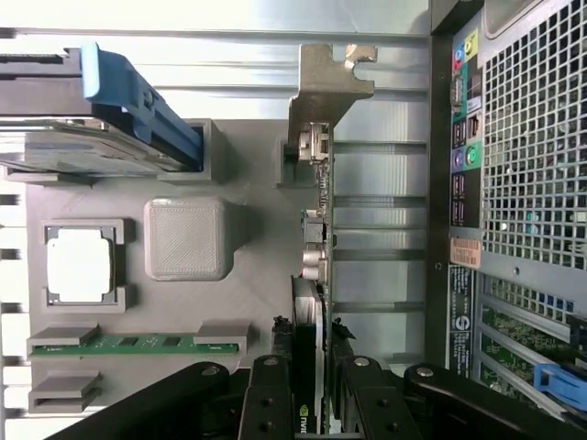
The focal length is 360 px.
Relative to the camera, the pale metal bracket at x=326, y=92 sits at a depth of 4.2 in.
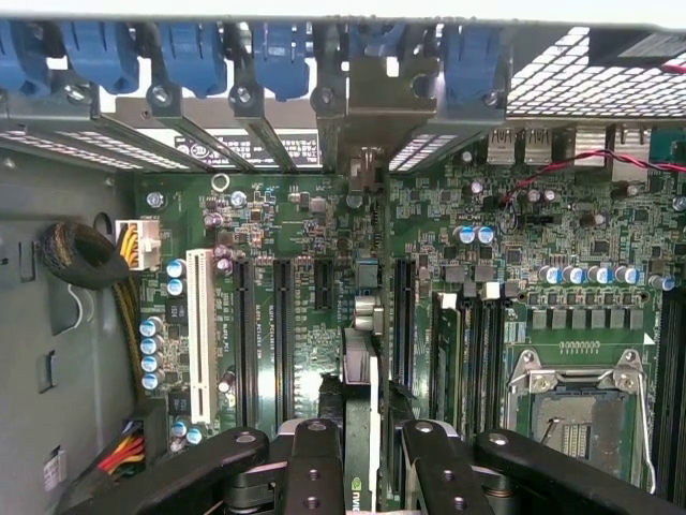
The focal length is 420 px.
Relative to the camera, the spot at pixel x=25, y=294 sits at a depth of 5.8 in.
